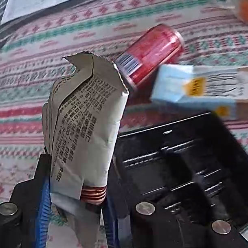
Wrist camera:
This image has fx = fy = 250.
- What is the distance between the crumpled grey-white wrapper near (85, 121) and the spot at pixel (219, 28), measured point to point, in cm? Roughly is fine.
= 29
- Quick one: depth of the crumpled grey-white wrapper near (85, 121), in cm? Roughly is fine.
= 9
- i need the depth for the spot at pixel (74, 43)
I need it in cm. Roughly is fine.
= 39
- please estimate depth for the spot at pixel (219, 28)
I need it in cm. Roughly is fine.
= 31
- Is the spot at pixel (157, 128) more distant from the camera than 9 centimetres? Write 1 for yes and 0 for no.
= 1
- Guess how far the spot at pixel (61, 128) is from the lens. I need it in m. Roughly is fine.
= 0.10
